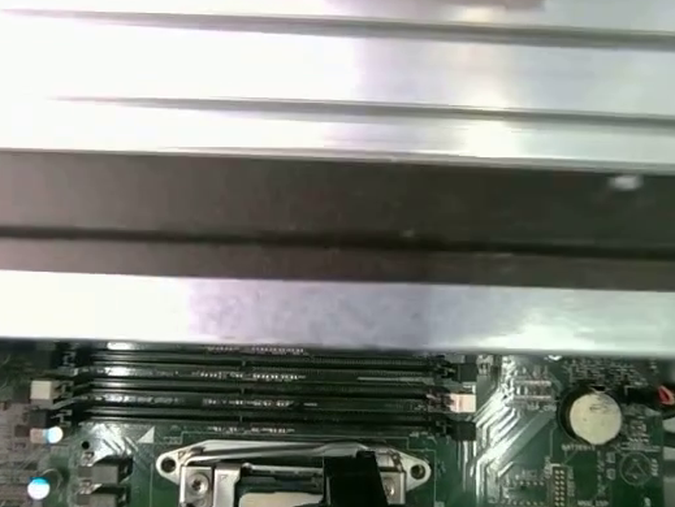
Question: From point <79, 34>, how far is the coin battery near <589, 414>?
Answer: Estimated: 26.6 cm.

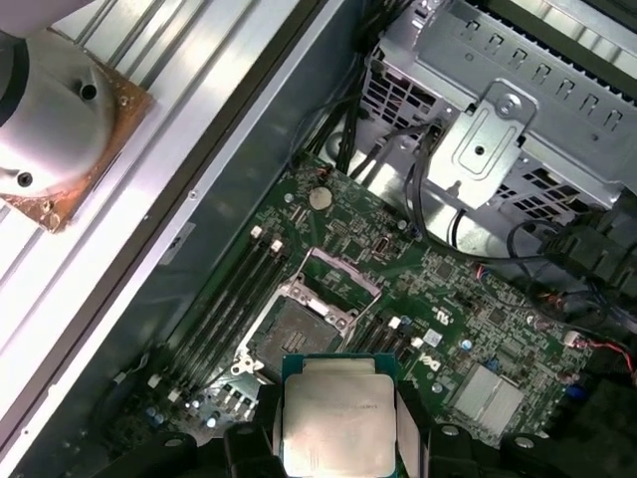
Question: From point <87, 287>, how far is the green circuit board near <469, 318>?
Answer: Estimated: 34.4 cm.

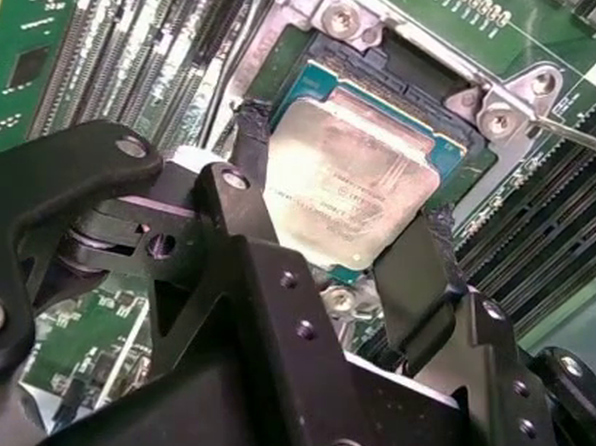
Question: From the cpu near <357, 168>, how far is point <478, 315>?
Answer: Estimated: 4.6 cm.

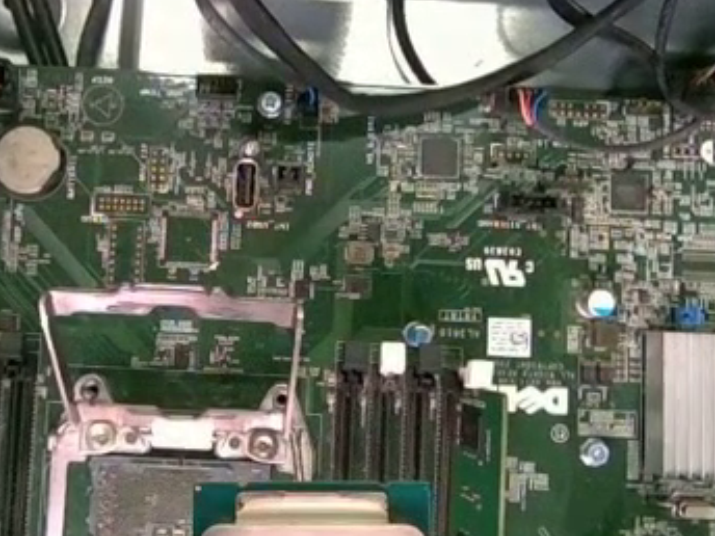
Question: From point <551, 177>, how far is point <705, 406>?
Answer: Estimated: 7.8 cm.

